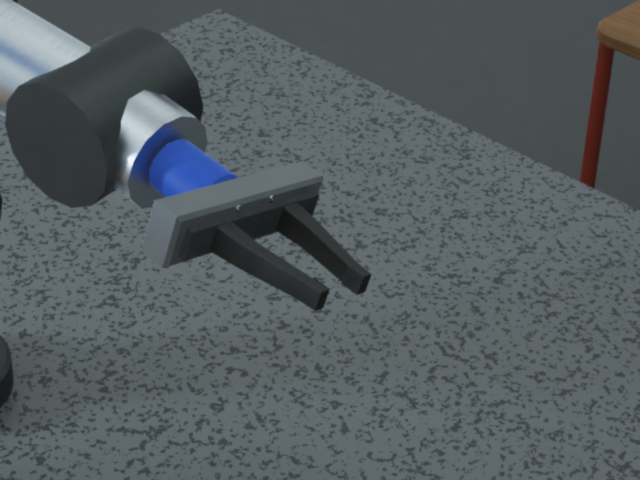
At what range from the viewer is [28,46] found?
112.6 centimetres

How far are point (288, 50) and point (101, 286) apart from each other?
0.536m

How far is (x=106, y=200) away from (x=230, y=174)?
0.609 metres

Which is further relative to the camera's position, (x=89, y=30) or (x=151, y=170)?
(x=89, y=30)

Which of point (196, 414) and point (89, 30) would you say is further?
point (89, 30)

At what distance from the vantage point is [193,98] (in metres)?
1.158

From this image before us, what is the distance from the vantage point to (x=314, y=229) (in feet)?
3.551

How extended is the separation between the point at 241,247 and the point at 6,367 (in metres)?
0.436

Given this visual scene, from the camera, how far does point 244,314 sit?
1.517 meters

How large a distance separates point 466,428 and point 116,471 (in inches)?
12.25

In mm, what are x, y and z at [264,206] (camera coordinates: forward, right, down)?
(1084, -39, -23)

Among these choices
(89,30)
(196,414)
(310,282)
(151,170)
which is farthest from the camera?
(89,30)

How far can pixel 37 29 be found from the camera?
1137 millimetres

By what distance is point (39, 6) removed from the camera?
12.085 feet

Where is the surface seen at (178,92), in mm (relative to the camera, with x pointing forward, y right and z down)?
(1144, -104, -108)

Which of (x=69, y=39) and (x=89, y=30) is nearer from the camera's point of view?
(x=69, y=39)

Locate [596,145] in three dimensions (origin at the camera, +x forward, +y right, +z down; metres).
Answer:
(2.769, 0.492, -0.168)

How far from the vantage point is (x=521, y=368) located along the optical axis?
1458 millimetres

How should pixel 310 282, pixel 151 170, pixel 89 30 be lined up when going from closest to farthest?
pixel 310 282
pixel 151 170
pixel 89 30

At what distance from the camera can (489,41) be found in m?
3.587

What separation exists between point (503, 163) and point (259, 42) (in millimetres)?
399

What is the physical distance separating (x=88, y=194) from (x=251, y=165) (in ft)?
2.056

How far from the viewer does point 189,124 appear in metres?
1.117
